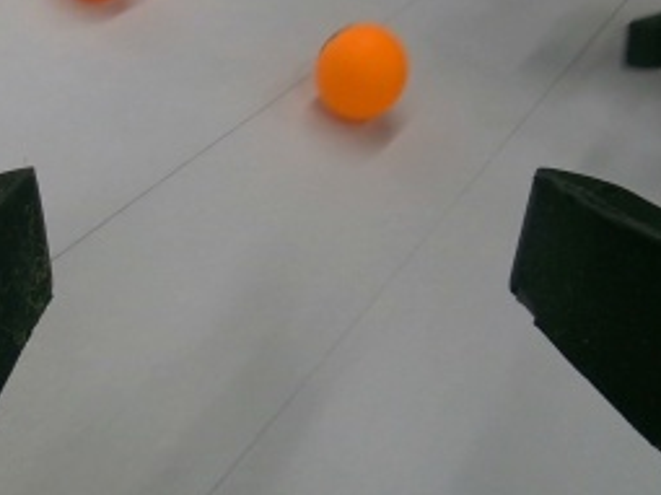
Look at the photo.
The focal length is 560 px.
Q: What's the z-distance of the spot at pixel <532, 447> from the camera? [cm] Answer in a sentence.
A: The spot at pixel <532, 447> is at a depth of 18.8 centimeters.
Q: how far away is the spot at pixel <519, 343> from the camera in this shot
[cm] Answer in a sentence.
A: The distance between the lens and the spot at pixel <519, 343> is 21.1 centimeters.
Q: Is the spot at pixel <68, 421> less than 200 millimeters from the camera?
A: yes
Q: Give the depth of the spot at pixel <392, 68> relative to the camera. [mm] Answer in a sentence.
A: Seen from the camera, the spot at pixel <392, 68> lies at a depth of 238 millimeters.
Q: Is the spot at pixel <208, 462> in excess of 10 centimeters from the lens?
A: yes
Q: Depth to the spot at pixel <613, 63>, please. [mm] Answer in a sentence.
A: The distance between the lens and the spot at pixel <613, 63> is 345 millimeters.
